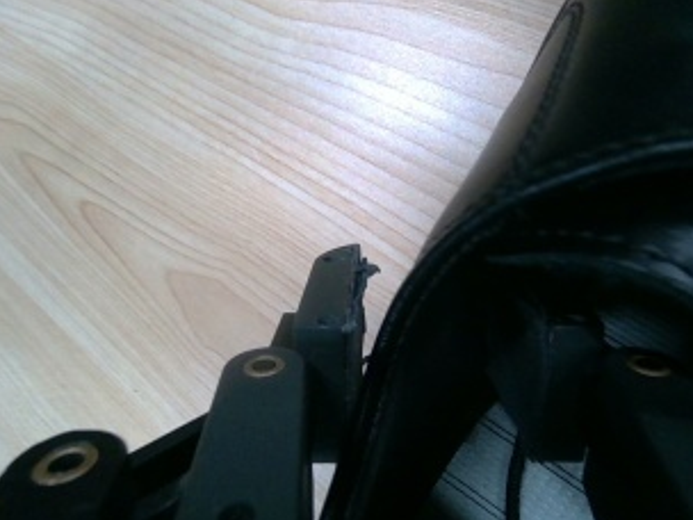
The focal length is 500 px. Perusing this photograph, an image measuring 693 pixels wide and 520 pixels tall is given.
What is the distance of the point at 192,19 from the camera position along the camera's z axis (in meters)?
0.21

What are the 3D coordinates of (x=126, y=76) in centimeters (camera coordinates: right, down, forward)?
(-9.5, -8.0, 22.4)

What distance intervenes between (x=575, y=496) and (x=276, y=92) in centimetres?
16.4

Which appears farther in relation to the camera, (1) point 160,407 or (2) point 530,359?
(1) point 160,407

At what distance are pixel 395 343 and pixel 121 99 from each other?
198 mm

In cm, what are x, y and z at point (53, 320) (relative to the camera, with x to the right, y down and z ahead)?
(-12.2, 2.5, 21.7)

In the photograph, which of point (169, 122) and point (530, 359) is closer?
point (530, 359)

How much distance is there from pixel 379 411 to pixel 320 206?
106mm

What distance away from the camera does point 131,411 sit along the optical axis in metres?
0.19

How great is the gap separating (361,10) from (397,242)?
0.09 meters

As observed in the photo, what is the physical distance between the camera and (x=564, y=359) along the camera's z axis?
2.80 inches

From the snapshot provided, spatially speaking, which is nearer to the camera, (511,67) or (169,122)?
(511,67)

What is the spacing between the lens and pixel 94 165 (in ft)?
0.73

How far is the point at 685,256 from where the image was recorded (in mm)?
58

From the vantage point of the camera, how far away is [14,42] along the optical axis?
0.847ft

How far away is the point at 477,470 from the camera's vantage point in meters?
0.13

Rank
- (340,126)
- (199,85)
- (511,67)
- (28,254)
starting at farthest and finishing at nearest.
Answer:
(28,254), (199,85), (340,126), (511,67)

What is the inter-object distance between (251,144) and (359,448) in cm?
13.9

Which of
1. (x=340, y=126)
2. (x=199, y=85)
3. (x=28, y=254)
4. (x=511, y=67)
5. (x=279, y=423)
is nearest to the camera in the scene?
(x=279, y=423)

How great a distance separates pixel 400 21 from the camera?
0.17 m

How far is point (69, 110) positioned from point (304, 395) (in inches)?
8.78

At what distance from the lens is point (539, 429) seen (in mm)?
75

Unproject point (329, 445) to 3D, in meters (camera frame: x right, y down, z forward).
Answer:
(-0.003, 0.029, 0.079)
